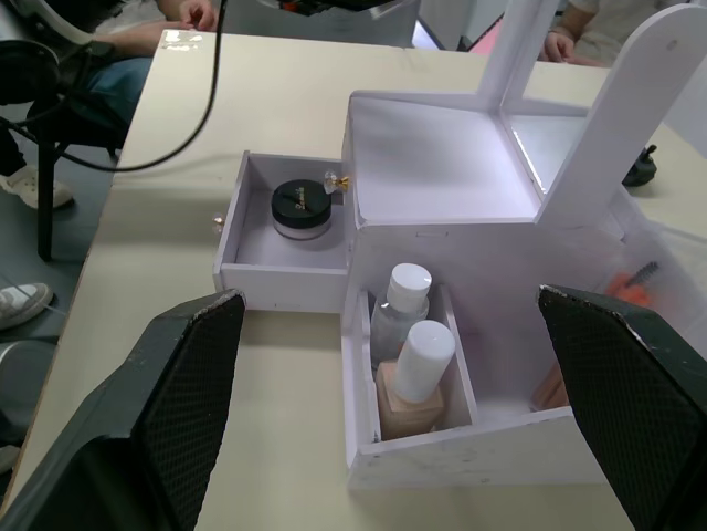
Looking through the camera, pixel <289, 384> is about 31 centimeters away.
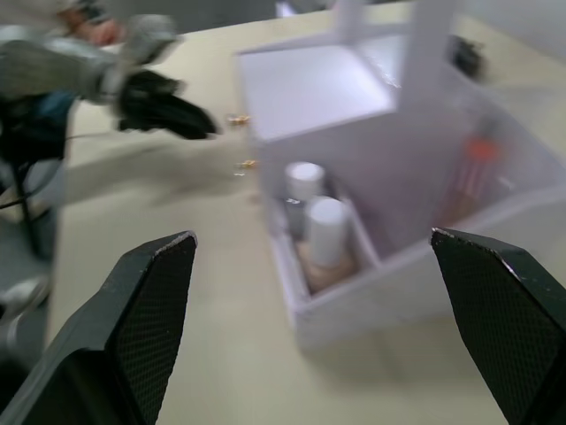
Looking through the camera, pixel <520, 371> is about 7 centimeters away.
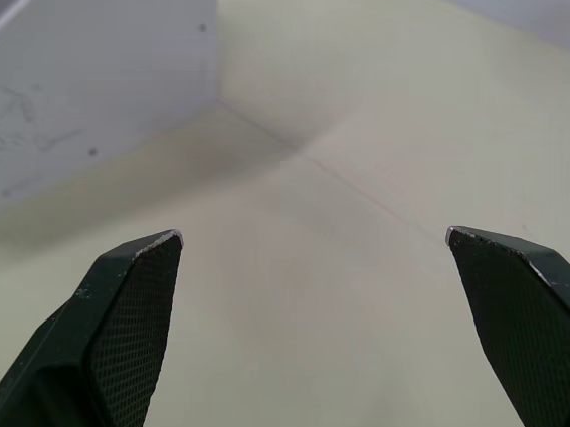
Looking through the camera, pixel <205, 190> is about 26 centimeters away.
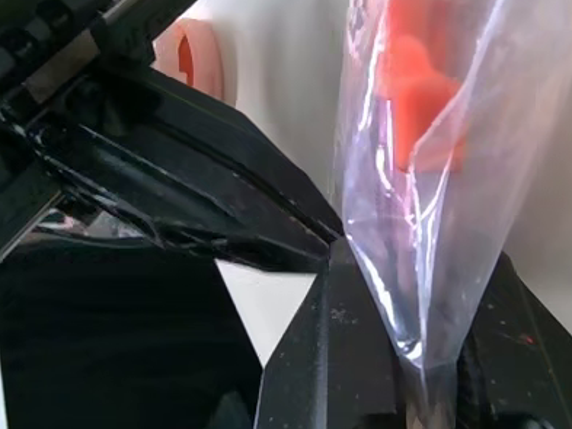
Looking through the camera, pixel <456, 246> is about 7 centimeters away.
